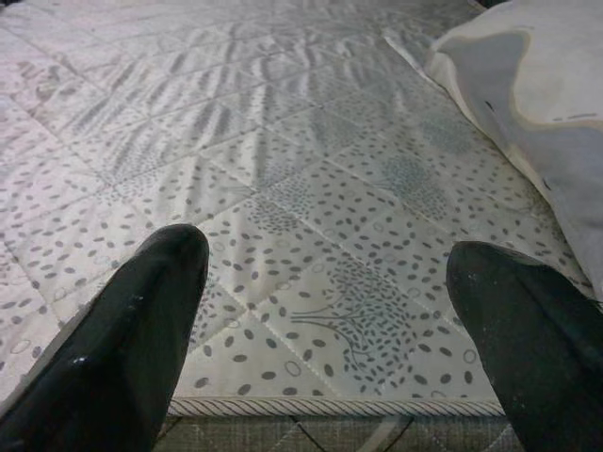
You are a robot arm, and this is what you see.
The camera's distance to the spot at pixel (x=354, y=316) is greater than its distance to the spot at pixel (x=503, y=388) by 7.9 inches.
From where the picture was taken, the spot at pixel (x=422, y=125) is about 20.2 inches away.
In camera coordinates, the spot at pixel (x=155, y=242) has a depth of 3.3 inches.
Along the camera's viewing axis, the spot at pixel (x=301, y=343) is 10.3 inches out.
